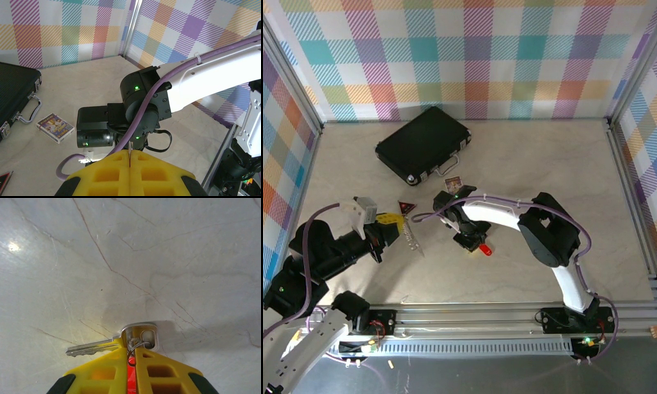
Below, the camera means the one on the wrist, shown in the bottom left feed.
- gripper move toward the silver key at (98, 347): 19 millimetres left / 5 millimetres up / 2 millimetres forward
